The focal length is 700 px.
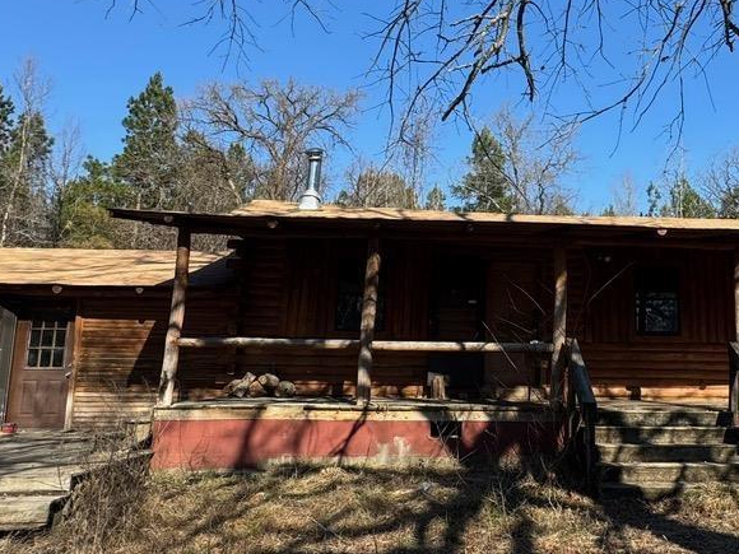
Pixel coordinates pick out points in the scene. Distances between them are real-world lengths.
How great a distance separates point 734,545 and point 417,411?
423 centimetres

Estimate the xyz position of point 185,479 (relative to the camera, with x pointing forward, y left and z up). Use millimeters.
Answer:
(8734, 1971, -2307)

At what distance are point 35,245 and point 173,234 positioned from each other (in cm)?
537

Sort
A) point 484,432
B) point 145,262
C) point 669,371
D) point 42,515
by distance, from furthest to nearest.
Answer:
point 145,262 > point 669,371 > point 484,432 > point 42,515

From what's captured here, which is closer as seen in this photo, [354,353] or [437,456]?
[437,456]

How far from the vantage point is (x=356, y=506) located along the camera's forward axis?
7.31 m

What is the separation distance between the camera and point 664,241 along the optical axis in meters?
8.76

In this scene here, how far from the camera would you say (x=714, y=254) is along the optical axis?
10.6m

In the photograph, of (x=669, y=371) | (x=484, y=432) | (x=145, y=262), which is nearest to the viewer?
(x=484, y=432)

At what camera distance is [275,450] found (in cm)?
910

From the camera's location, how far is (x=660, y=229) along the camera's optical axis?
8.36 metres

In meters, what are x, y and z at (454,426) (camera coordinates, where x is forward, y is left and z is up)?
(8.79, -1.13, -1.87)

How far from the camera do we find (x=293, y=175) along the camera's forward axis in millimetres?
29890

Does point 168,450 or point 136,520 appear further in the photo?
point 168,450

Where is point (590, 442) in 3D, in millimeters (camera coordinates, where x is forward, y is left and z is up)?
(7466, -2485, -1851)

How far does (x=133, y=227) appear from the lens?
116ft

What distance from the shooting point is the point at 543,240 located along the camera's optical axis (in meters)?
9.42

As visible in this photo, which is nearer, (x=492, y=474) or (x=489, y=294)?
(x=492, y=474)

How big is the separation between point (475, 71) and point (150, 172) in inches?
1309

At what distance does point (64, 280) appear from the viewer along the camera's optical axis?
13735mm

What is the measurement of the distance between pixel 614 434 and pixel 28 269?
38.2 ft

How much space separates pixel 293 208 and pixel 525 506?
5811mm

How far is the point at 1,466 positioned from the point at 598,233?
7.24 m
